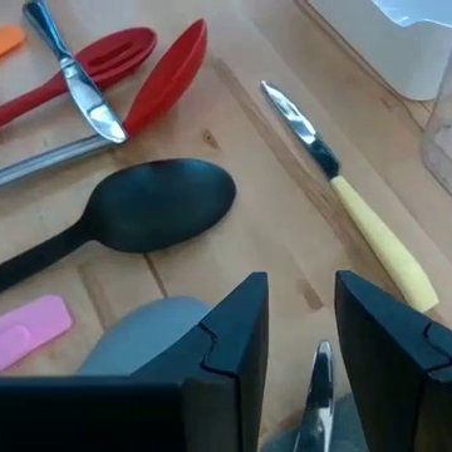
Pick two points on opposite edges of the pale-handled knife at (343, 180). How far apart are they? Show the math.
True size ≈ 19.5 cm
Edges: (284, 94), (430, 308)
Size in pixels = sqrt((430 - 284)^2 + (308 - 94)^2) = 259 px
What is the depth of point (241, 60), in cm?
34.8
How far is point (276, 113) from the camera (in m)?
0.326
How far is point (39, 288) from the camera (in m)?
0.274
